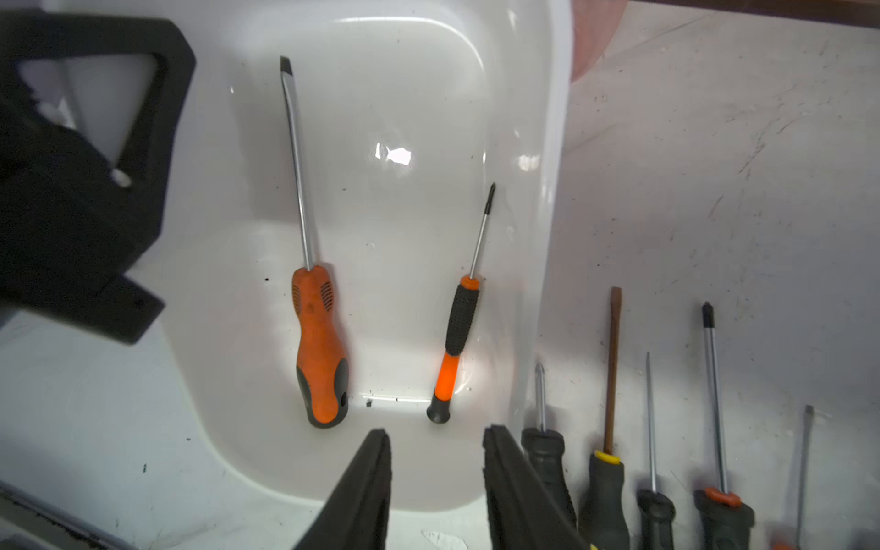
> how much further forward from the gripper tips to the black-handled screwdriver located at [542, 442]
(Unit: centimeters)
Around 5.8 cm to go.
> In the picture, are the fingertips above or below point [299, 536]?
In the picture, the fingertips are above point [299, 536].
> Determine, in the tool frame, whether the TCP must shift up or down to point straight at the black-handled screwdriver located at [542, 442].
It's down.
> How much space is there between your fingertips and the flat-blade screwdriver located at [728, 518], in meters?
The gap is 0.183 m.
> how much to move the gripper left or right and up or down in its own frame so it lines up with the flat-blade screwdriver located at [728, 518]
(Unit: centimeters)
It's 15.4 cm right and 9.4 cm down in the gripper's frame.
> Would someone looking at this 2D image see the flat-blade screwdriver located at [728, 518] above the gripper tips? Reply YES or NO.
NO.
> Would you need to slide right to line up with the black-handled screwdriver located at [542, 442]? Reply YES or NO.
YES
